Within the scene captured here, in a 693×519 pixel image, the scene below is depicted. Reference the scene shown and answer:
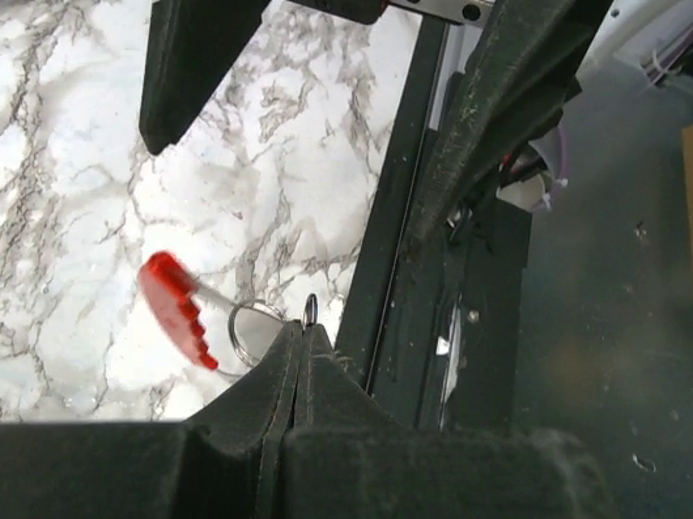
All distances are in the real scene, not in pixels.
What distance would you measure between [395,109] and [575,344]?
0.292 meters

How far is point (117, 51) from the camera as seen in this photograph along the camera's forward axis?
0.455 metres

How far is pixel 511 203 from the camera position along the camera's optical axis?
53.0 cm

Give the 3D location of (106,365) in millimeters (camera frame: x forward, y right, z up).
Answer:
(347, -167, -74)

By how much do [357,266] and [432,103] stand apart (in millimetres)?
223

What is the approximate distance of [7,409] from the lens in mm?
317

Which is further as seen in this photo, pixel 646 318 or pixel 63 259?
pixel 646 318

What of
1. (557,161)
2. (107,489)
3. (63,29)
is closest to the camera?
(107,489)

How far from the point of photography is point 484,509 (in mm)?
30

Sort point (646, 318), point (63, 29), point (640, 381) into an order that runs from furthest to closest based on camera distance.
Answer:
point (646, 318) → point (640, 381) → point (63, 29)

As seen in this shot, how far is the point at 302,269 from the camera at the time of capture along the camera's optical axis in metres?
0.426

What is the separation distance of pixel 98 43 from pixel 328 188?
24.5 centimetres

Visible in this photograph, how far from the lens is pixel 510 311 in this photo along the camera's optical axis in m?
0.474

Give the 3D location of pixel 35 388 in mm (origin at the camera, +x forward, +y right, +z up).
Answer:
(327, -206, -86)

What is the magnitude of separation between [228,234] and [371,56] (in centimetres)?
27.3

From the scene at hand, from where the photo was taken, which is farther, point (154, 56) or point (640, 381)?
point (640, 381)

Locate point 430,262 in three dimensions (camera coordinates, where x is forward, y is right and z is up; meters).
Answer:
(0.472, 0.077, -0.003)

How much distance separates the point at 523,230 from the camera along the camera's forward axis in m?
0.520

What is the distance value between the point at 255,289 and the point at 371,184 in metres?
0.157

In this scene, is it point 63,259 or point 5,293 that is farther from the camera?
point 63,259

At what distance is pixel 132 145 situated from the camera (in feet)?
1.385

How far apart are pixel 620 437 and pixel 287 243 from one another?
0.341 metres

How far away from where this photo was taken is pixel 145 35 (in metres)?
0.473
